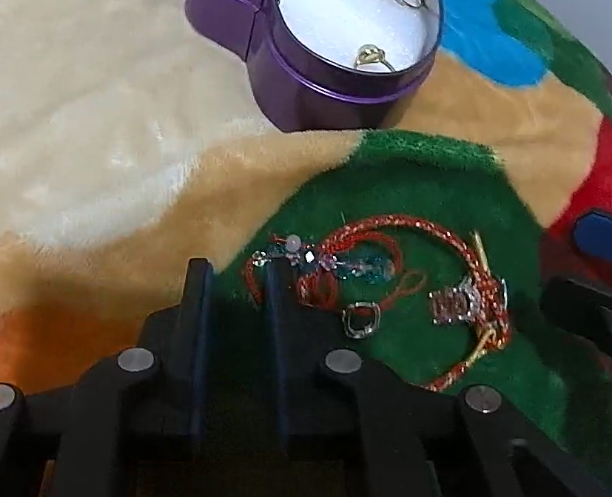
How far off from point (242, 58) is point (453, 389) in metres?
0.13

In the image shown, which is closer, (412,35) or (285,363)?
(285,363)

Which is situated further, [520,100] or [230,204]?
[520,100]

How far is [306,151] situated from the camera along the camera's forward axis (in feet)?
0.43

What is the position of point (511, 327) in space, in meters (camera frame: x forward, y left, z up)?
(0.142, -0.070, -0.029)

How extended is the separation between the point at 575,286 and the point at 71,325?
13.9 centimetres

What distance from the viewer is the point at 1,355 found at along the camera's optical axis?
0.300 feet

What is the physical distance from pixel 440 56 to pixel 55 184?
6.42 inches

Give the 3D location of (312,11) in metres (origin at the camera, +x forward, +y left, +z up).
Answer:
(0.148, -0.004, 0.084)

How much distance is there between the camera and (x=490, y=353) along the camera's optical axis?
0.443 feet

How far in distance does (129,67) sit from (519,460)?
152mm

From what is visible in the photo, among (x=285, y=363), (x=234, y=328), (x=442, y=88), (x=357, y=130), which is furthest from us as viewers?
(x=442, y=88)

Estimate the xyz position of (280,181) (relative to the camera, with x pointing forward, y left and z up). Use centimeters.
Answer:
(13.0, 0.7, 1.9)

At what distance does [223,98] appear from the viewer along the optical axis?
141mm

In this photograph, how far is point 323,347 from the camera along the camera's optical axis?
0.09 m

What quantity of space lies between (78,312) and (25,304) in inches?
0.54

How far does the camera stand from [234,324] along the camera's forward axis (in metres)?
0.12

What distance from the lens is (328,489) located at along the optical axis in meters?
0.10

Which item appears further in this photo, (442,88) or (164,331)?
(442,88)

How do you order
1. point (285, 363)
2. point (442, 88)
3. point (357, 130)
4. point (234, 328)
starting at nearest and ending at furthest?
1. point (285, 363)
2. point (234, 328)
3. point (357, 130)
4. point (442, 88)

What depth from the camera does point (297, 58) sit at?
12.2 centimetres

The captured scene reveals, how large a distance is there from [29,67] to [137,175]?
60 mm

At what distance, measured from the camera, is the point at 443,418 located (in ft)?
0.25
